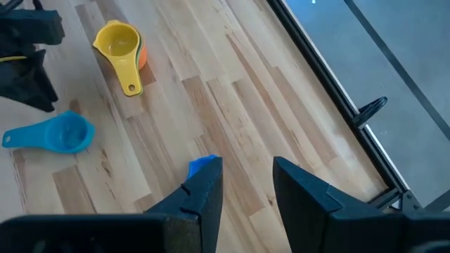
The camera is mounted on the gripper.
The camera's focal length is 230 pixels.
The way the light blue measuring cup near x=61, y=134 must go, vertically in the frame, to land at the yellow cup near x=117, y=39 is up.
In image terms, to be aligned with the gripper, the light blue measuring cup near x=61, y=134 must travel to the right.
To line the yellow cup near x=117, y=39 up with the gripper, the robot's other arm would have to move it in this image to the right.
